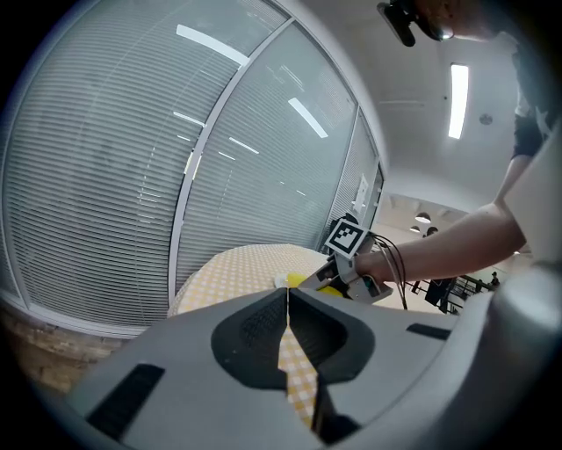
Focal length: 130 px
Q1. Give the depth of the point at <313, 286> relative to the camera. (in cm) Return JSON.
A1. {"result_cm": 25.4}

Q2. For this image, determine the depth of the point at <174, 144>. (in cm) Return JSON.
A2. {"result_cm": 37.6}

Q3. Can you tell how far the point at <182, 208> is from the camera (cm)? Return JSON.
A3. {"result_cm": 46.4}

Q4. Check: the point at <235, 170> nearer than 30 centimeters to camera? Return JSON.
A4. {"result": false}

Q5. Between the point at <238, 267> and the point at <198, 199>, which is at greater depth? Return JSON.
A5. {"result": "point at <198, 199>"}

